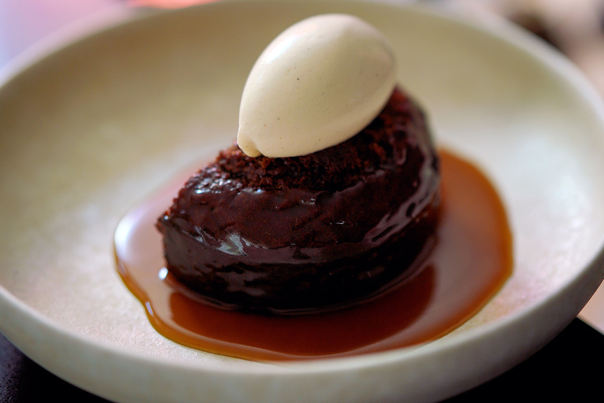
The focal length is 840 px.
Q: Jaw opening for the scoop of vanilla ice cream?
A: roughly 34 mm
Q: Need the scoop of vanilla ice cream's length.
A: roughly 49 mm
Q: Along whichever side is longest, how long is the chocolate cake?
A: roughly 78 mm
